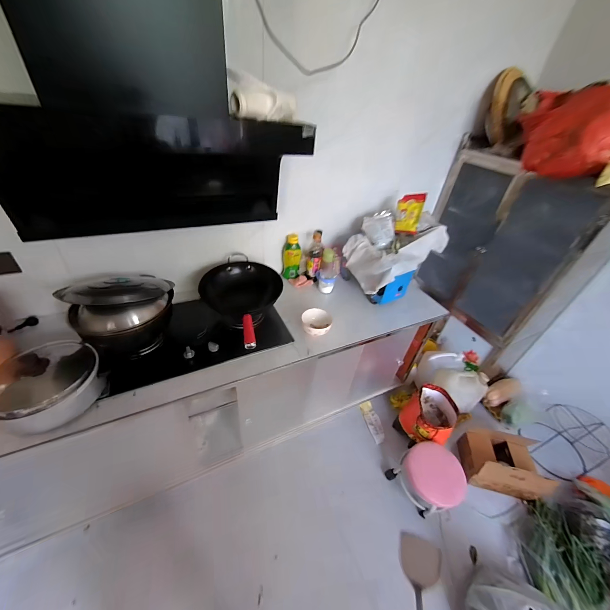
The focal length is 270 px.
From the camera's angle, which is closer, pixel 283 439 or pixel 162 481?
pixel 162 481

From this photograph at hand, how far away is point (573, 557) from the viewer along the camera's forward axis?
109.7cm

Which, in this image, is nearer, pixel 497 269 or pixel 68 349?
pixel 68 349

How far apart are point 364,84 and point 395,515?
2.305 meters

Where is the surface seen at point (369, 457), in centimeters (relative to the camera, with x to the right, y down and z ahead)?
(36.7, 87.0, 153.7)

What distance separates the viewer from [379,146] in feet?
5.427

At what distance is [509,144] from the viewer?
1.293 m

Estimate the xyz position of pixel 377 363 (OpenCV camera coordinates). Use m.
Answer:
(0.440, 0.352, 1.623)

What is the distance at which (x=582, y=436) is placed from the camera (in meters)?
1.427

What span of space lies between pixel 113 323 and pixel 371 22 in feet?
5.868

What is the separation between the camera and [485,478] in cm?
135.0

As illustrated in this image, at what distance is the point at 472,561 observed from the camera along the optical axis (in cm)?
115.2

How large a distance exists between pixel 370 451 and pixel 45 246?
1.784m

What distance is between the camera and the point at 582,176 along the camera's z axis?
42.02 inches

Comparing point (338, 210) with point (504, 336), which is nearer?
point (504, 336)

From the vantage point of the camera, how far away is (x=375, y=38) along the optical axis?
1.357m

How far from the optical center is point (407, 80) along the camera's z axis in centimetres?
142.8

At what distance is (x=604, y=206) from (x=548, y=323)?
35.66 inches

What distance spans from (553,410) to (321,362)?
1312 millimetres

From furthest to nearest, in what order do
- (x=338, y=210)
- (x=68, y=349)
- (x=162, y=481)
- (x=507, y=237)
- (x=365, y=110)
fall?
(x=338, y=210)
(x=365, y=110)
(x=507, y=237)
(x=162, y=481)
(x=68, y=349)

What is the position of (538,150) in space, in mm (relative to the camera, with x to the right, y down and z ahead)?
(1001, -662, 1154)

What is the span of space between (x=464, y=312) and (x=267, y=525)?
1.664 m

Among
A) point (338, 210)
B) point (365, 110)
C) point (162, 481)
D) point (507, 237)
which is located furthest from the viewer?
point (338, 210)
